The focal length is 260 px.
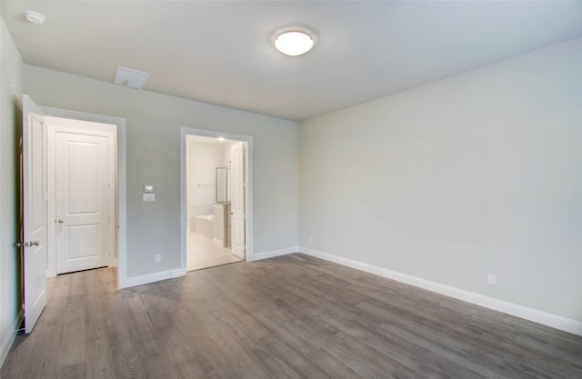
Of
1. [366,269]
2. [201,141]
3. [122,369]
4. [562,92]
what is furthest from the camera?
[201,141]

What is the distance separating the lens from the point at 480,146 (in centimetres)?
315

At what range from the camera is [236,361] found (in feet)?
7.09

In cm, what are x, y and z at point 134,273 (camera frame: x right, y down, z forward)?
(-226, 121, 377)

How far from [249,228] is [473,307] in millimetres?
3609

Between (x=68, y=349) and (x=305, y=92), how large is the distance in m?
3.96

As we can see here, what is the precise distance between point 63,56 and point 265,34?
7.56 feet

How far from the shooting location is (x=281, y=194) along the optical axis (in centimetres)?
553

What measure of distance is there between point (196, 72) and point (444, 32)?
2719 millimetres

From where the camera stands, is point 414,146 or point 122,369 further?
point 414,146

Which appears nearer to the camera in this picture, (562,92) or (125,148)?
(562,92)

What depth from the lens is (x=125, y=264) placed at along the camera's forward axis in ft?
12.1

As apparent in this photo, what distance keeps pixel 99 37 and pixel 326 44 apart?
2.20 m

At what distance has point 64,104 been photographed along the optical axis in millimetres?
3273

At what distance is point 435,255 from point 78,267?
567cm

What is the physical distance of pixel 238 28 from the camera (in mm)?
2371

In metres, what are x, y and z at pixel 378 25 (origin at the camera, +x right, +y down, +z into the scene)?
(0.78, -1.46, 2.33)

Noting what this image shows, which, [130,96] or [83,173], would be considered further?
[83,173]

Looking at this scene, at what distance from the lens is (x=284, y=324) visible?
2748 millimetres

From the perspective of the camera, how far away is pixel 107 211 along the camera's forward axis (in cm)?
471

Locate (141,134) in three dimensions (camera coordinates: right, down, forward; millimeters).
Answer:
(-2194, -813, 3840)

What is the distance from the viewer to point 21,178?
261 centimetres

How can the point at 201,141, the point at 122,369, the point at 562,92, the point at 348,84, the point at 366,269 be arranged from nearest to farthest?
the point at 122,369, the point at 562,92, the point at 348,84, the point at 366,269, the point at 201,141
